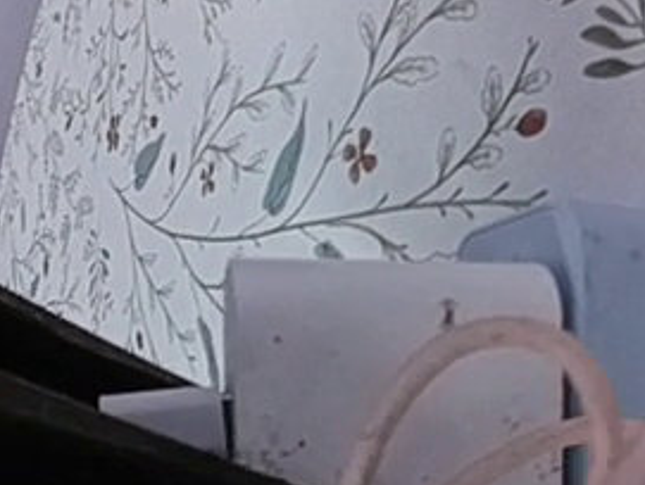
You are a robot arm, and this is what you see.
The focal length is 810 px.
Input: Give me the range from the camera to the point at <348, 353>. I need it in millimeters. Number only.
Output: 98
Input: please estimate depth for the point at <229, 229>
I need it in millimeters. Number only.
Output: 265
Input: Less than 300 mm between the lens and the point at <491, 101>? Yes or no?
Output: yes
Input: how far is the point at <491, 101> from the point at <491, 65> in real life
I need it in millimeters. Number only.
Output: 8
